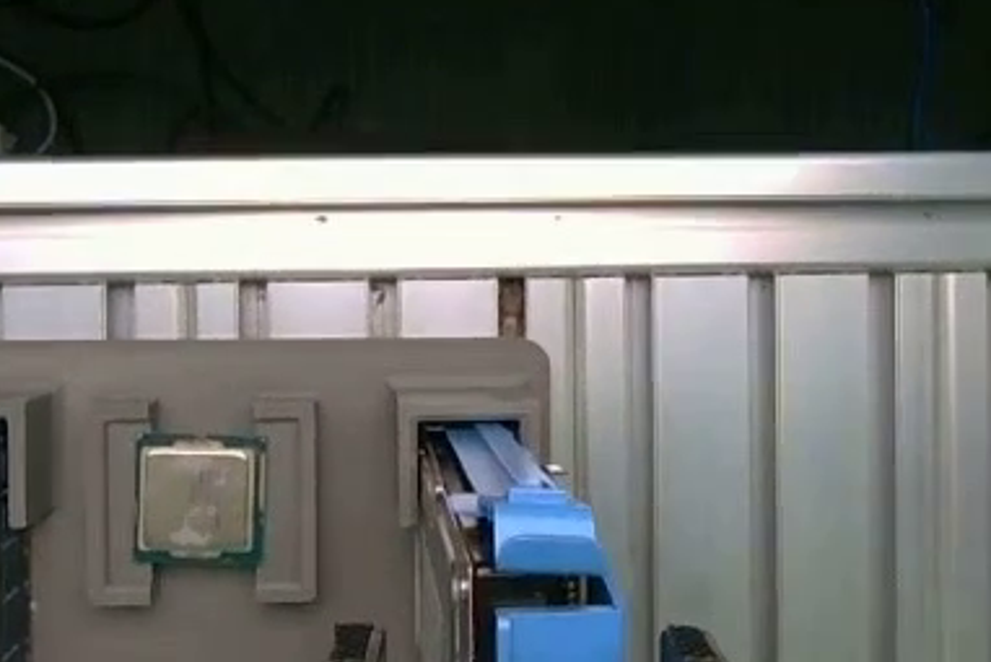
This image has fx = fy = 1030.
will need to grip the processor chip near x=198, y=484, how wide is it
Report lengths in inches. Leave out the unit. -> 1.3
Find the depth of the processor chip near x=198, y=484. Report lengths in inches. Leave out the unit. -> 11.3
